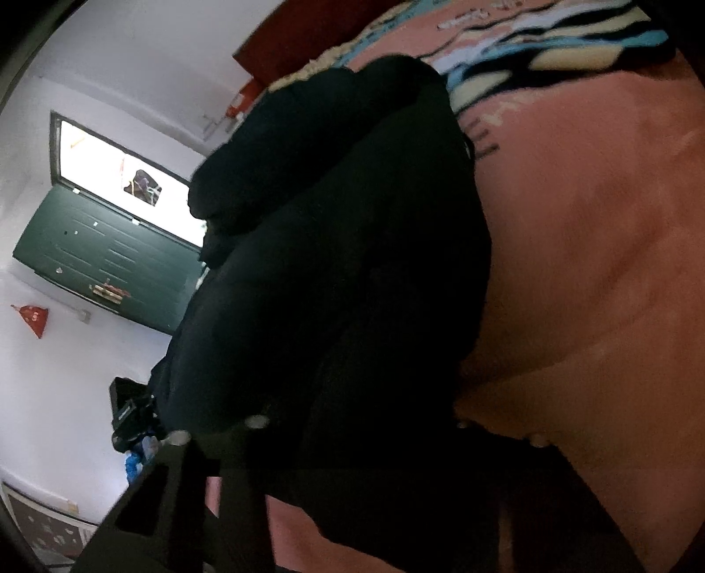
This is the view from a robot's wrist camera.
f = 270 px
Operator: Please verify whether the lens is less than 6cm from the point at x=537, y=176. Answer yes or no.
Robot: no
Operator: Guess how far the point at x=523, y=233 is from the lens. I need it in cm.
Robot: 8.9cm
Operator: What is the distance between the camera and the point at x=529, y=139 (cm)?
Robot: 9.7cm
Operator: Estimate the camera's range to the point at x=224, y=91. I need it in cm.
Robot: 136.2cm
